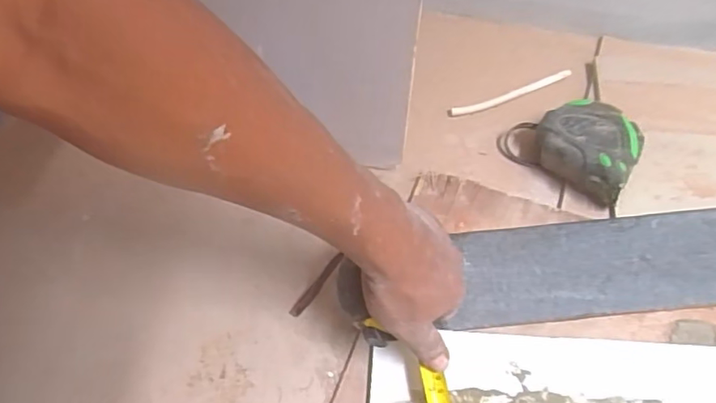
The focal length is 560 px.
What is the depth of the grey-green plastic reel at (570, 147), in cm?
53.5
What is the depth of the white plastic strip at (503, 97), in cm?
59.8
